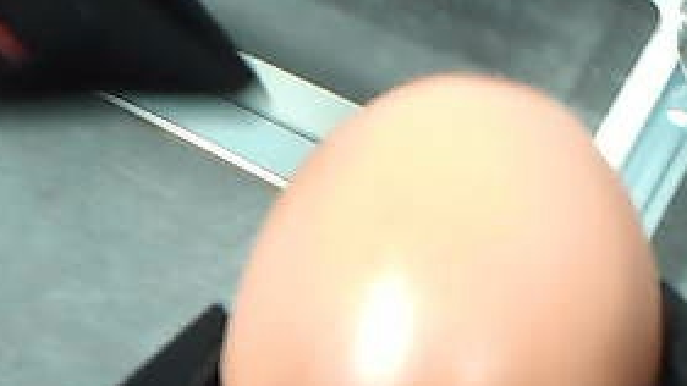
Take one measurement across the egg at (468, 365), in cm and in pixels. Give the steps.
Physical size ≈ 3.9 cm
Edges: (221, 365), (658, 365)
Apparent size = 658 − 221 = 437 px
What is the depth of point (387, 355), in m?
0.09
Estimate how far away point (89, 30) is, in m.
0.27
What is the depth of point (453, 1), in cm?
47.1
